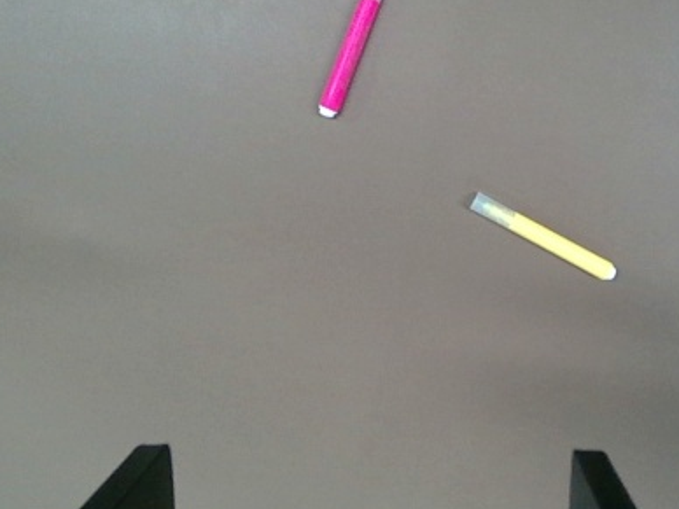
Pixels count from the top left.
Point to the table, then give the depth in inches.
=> (368, 488), 24.3 in
